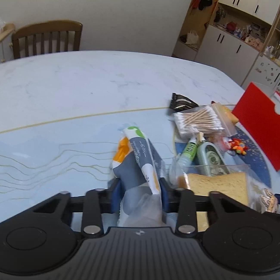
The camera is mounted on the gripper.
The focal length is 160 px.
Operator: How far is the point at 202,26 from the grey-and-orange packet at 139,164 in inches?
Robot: 122.7 inches
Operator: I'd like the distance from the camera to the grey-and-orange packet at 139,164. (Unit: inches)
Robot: 5.2 inches
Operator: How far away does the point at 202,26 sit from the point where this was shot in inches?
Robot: 86.6 inches
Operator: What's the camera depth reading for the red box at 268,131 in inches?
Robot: 11.6 inches
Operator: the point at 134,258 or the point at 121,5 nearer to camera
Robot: The point at 134,258
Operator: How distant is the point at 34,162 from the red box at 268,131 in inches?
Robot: 18.1 inches
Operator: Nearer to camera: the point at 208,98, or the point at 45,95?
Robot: The point at 45,95
